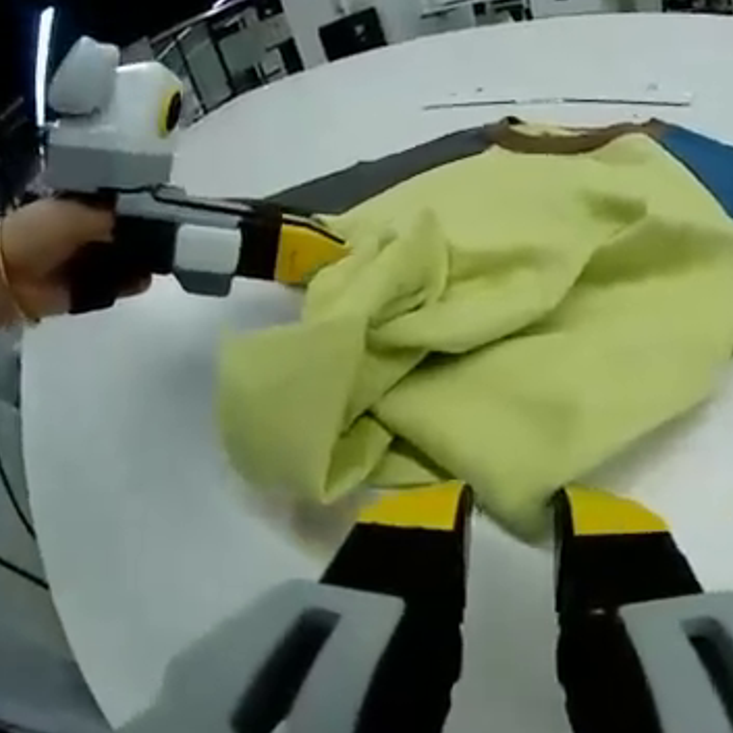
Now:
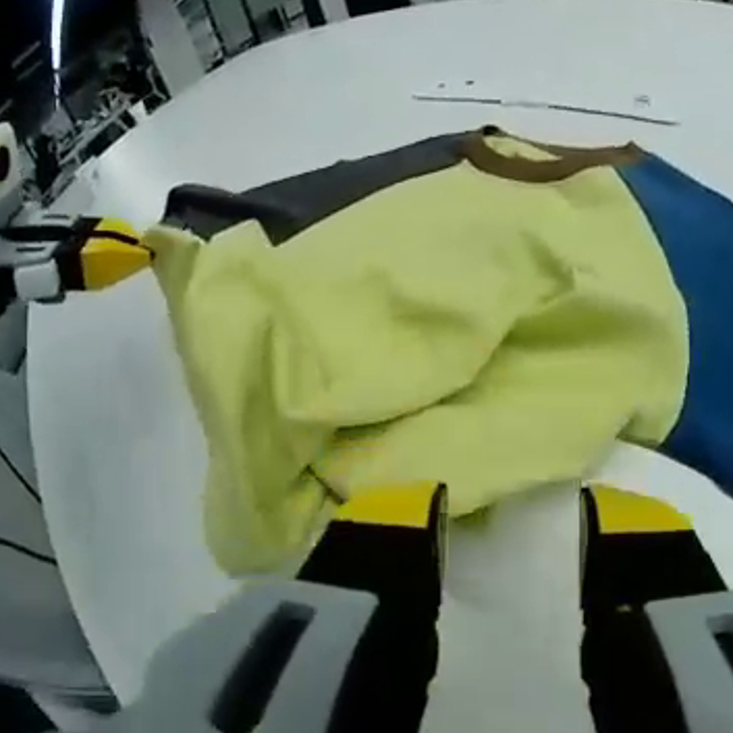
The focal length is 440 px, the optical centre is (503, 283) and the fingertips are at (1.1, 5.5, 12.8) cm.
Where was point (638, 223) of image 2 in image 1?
[681, 172]
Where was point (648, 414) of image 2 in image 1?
out of view
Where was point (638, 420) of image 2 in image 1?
out of view
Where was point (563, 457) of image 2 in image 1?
[677, 374]
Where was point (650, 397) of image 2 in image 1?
out of view
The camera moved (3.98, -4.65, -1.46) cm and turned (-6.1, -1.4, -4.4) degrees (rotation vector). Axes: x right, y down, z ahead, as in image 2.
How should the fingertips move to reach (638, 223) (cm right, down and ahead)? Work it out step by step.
In image 1: (681, 172)
Lens distortion: noticeable, but triangulation still works here
Corrected for the turn = (681, 172) rotated by (6.1, 1.4, 4.4) degrees = (710, 134)
Parallax in y = 134 - 223 = -89 px
Pixels from centre = 134 - 283 = -149 px
Depth = (focal length * move down - pixels from centre * move ahead) / parallax = (440 * (-4.65) - (-149) * (-1.46)) / (-89) = (-2046 - 217.54) / (-89) = -2263.54 / (-89) = 25.4 cm
Right of the camera ~ 8.2 cm
Down from the camera ~ -3.6 cm
Offset = (right, down, depth) - fingertips = (8.2, -3.6, 25.4) - (1.1, 5.5, 12.8) = (7.1, -9.1, 12.6) cm
Between the fingers? no
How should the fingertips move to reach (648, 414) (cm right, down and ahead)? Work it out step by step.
In image 1: out of view, so can't triangulate
Estimated depth ~ 16.4 cm
Right of the camera ~ 5.8 cm
Down from the camera ~ 5.2 cm
Offset = (right, down, depth) - fingertips = (5.8, 5.2, 16.4) - (1.1, 5.5, 12.8) = (4.7, -0.3, 3.6) cm
Between the fingers? no
